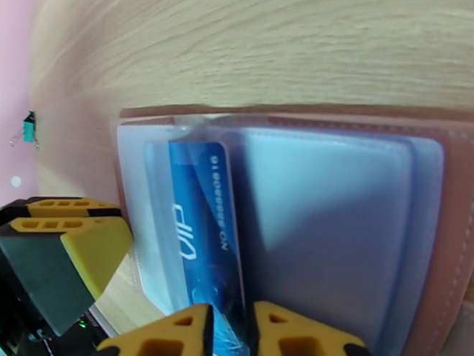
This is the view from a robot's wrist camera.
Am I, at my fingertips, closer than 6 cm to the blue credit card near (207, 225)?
Yep.
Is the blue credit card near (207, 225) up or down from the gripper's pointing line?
Up.
